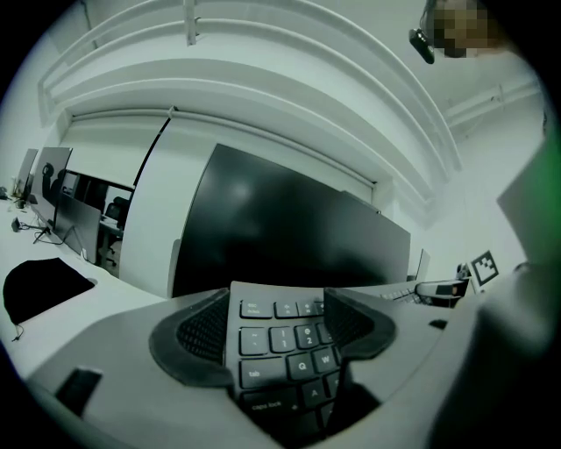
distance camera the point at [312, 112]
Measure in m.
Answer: About 0.702 m.
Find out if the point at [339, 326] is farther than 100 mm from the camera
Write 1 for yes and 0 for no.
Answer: 0
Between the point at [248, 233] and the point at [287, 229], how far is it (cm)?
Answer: About 5.1 cm.
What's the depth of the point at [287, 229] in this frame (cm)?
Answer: About 17.2 cm.
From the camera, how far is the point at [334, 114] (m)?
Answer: About 0.725 m.
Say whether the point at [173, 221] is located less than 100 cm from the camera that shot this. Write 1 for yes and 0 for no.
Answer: 1
